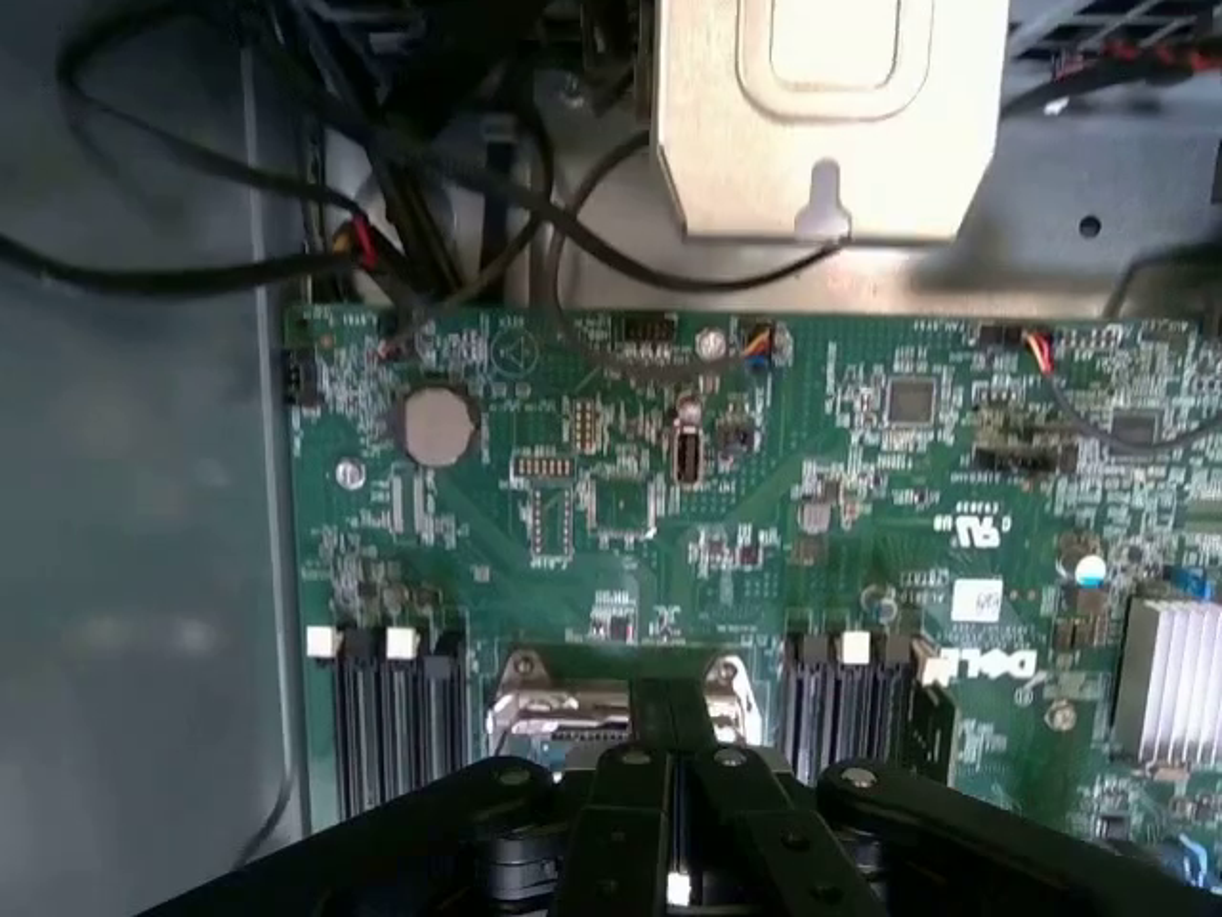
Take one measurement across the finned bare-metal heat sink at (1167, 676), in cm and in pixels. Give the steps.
Physical size ≈ 4.5 cm
Endpoints: (1167, 600), (1167, 765)
Size in pixels = 765 - 600 = 165 px
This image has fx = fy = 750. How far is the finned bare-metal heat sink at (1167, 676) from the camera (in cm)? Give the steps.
Distance = focal length × physical size / size in pixels = 750 × 4.5 / 165 = 20.5 cm
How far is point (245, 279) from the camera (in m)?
0.14
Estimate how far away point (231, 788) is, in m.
0.18
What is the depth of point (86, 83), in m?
0.13
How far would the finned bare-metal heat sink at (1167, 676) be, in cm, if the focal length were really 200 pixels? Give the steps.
Distance = focal length × physical size / size in pixels = 200 × 4.5 / 165 = 5.5 cm
